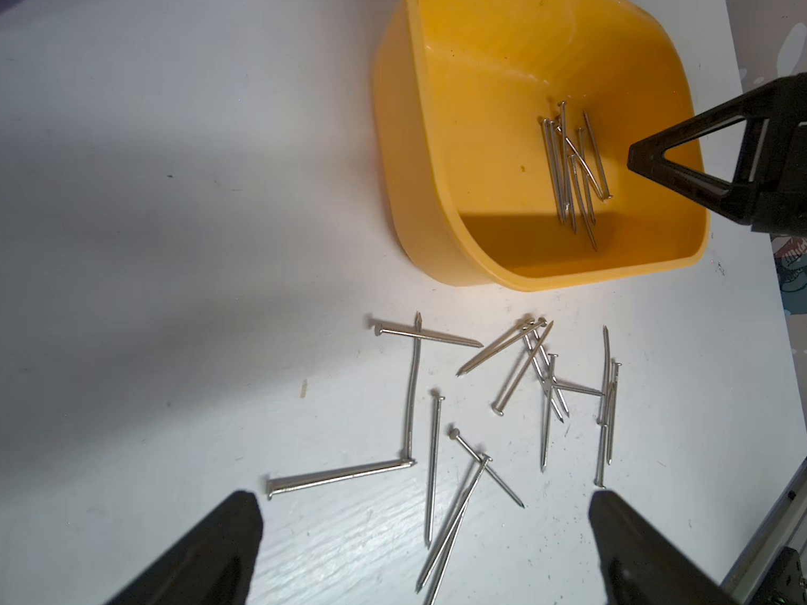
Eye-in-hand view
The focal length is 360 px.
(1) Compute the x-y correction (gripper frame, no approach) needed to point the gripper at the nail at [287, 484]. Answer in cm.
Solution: 6.2 cm to the left and 5.0 cm down.
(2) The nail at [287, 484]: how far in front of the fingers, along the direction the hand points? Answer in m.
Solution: 0.045 m.
